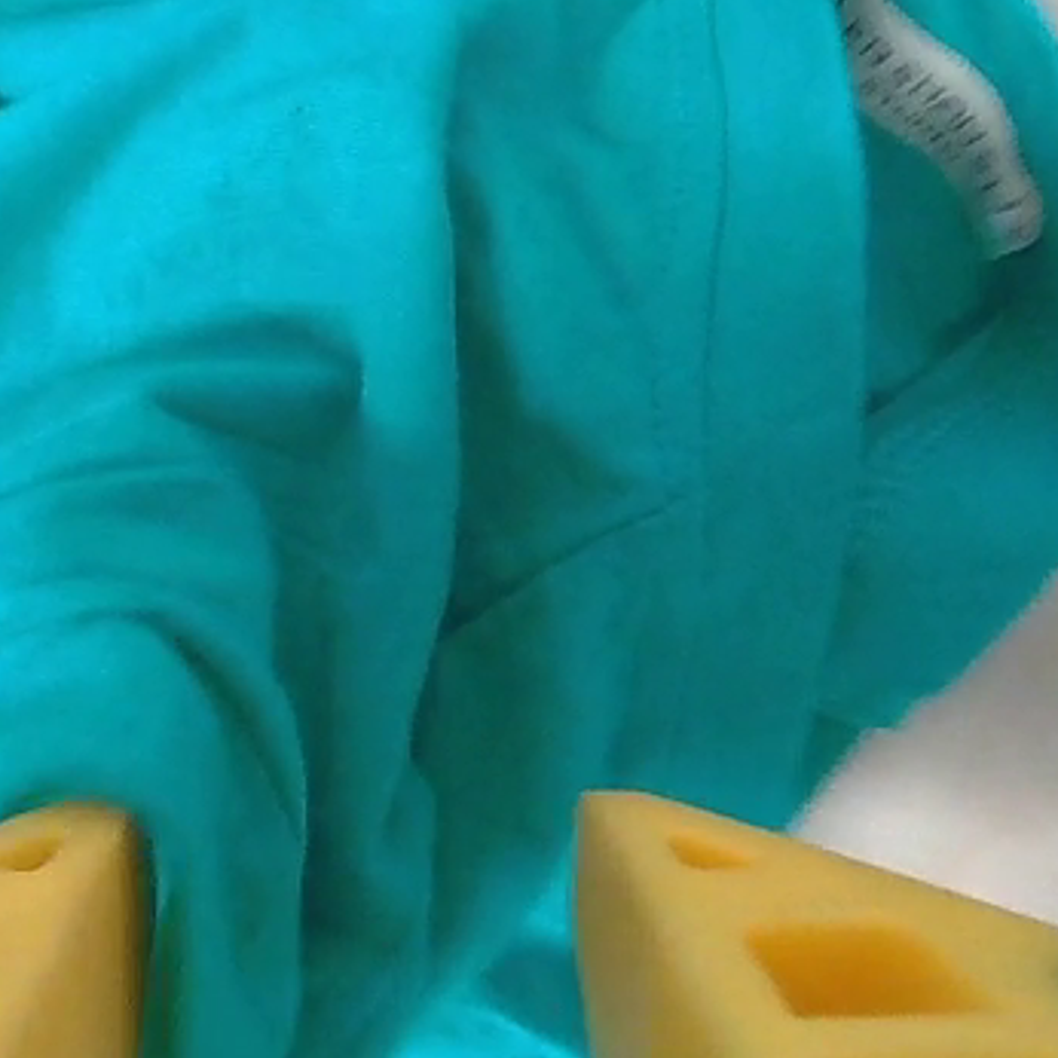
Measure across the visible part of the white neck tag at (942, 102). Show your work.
Real span: about 1.2 cm
Edges: (900, 140), (978, 71)
Span in the image = sqrt((978 - 900)^2 + (140 - 71)^2) = 104 px
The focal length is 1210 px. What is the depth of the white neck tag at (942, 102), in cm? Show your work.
Distance from the camera = focal length * real span / span in the image = 1210 * 1.2 / 104 = 14.0 cm
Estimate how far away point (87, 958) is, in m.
0.073
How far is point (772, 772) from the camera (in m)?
0.146
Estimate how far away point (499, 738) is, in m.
0.146
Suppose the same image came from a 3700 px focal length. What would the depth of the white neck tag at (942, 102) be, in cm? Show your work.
Distance from the camera = focal length * real span / span in the image = 3700 * 1.2 / 104 = 42.7 cm
